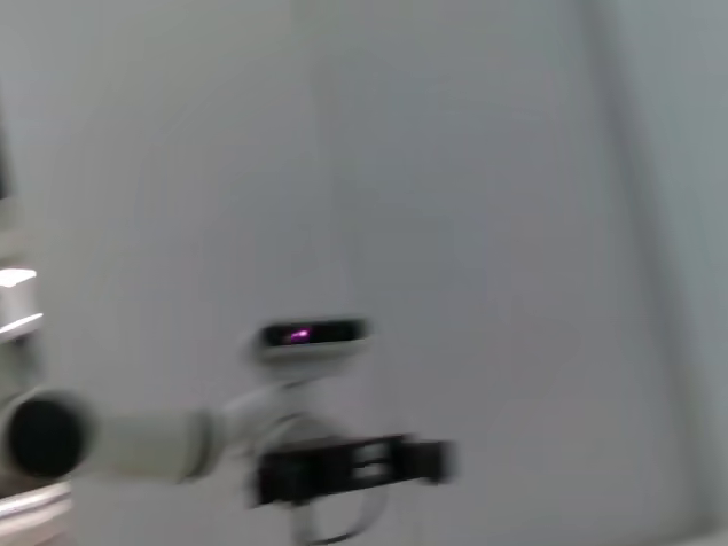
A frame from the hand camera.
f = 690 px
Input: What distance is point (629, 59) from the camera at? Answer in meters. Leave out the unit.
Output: 0.856
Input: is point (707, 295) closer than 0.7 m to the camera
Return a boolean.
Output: false
